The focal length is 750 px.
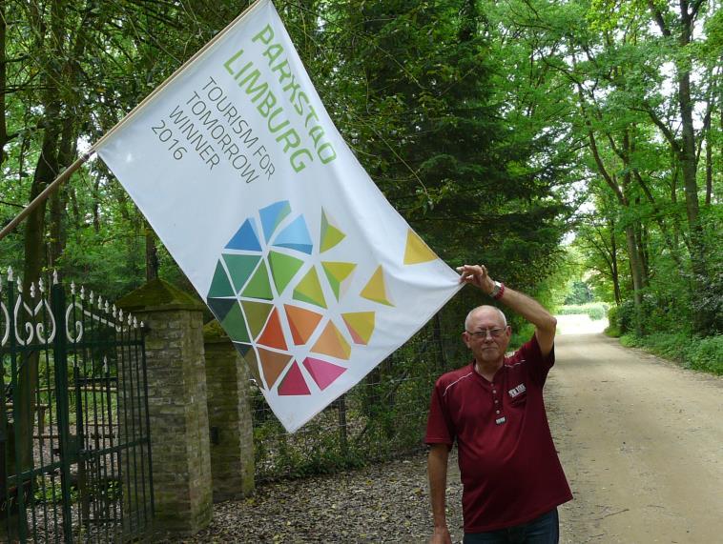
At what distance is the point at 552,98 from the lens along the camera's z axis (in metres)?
24.2

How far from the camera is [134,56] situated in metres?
9.61

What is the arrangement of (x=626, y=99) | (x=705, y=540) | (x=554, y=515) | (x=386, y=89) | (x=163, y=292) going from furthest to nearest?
1. (x=626, y=99)
2. (x=386, y=89)
3. (x=163, y=292)
4. (x=705, y=540)
5. (x=554, y=515)

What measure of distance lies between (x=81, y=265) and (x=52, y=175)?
11445mm

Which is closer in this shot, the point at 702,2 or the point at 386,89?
the point at 386,89

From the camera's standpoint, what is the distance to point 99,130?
23.4 feet

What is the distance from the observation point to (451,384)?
372 cm

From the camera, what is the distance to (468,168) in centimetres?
1309

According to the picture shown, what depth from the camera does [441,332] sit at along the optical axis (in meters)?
12.6

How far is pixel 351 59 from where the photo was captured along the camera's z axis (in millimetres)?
10008

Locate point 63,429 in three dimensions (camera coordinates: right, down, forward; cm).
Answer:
(-235, 124, 593)

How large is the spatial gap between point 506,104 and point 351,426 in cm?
912

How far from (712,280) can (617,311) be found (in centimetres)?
1794

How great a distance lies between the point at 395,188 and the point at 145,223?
14.1 feet

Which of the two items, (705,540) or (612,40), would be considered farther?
(612,40)

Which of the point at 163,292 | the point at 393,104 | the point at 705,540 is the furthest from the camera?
the point at 393,104

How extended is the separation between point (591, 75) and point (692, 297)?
803cm

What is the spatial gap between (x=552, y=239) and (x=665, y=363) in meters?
12.0

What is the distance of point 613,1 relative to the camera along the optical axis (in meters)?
19.6

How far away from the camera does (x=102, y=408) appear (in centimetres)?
713

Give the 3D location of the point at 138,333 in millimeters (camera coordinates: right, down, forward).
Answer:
(-2233, 622, 7547)

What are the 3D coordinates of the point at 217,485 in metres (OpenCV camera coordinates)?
(-1.79, 2.66, 9.38)

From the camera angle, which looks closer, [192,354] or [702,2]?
[192,354]
